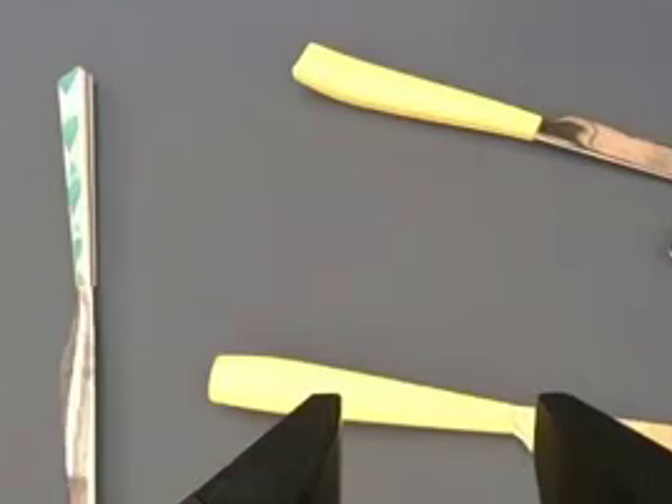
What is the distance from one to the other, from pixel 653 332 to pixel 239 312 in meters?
0.153

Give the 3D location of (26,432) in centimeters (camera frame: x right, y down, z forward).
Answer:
(-11.9, 7.0, 31.4)

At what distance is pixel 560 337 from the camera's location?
0.283 m

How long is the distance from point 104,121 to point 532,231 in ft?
0.676

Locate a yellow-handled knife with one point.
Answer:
(520, 422)

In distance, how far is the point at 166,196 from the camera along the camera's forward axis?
0.354 m

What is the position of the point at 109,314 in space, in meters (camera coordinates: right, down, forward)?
(-0.092, 0.026, 0.332)

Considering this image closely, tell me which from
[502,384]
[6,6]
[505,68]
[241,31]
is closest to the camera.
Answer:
[502,384]

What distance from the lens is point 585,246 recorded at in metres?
0.297

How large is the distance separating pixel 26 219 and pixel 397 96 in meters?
0.173

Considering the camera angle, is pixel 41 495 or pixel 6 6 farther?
pixel 6 6

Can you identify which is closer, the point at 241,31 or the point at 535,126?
the point at 535,126

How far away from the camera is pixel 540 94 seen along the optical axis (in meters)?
0.336

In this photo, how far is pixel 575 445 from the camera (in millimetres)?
88

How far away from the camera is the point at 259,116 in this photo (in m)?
0.364

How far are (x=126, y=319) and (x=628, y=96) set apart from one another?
0.221 meters

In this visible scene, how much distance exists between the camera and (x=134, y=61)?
40.0 cm

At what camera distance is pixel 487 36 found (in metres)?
0.357
